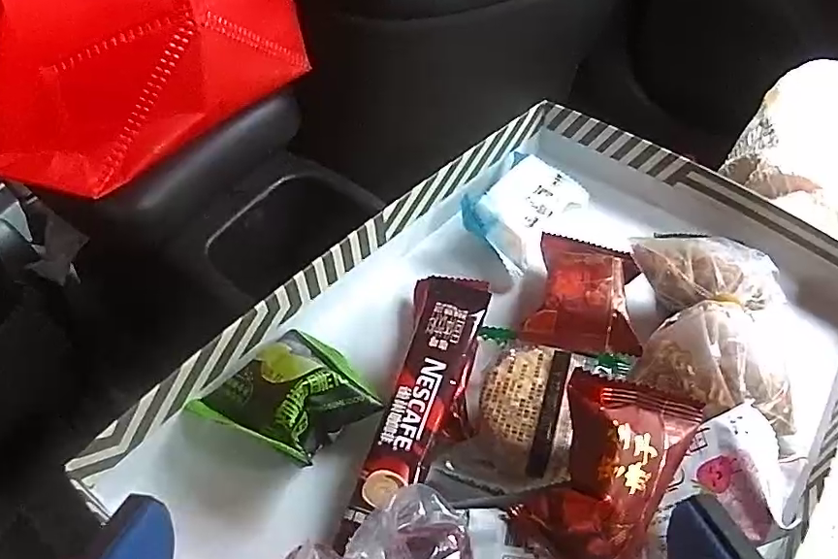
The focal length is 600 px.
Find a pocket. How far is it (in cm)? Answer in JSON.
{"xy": [475, 17], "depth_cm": 33.3}
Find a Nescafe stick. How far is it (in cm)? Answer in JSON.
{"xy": [428, 402], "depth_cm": 22.5}
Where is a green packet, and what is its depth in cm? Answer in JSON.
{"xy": [292, 397], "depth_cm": 21.8}
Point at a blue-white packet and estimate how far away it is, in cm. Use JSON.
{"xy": [525, 208], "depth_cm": 29.5}
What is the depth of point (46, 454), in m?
0.513
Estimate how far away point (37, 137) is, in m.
0.216
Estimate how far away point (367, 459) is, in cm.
21.7
